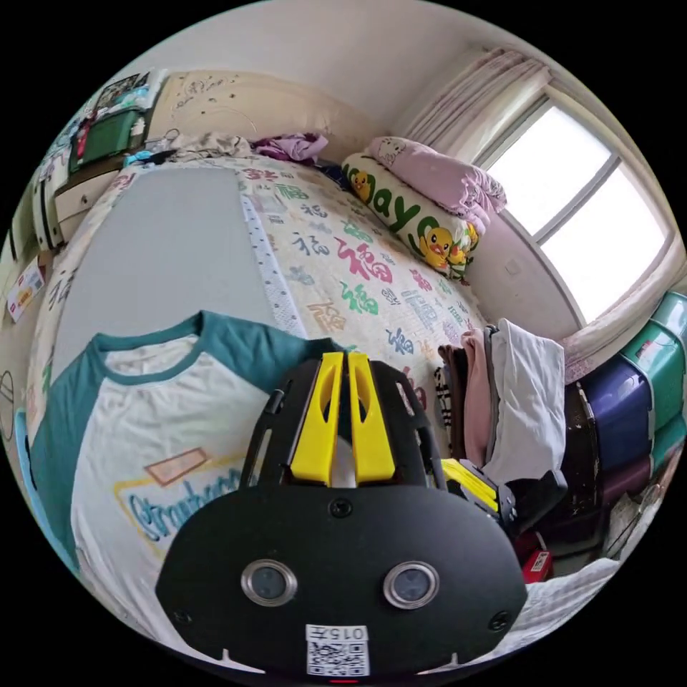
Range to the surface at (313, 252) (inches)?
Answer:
It's about 20.6in away.
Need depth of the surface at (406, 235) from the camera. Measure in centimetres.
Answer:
It's about 91.0cm away.
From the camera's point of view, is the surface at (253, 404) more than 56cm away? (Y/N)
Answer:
N
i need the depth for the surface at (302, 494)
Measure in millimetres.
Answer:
Depth: 49mm.
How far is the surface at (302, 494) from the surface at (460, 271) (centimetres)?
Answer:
The distance is about 132.4cm.
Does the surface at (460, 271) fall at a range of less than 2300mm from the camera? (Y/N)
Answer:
Y
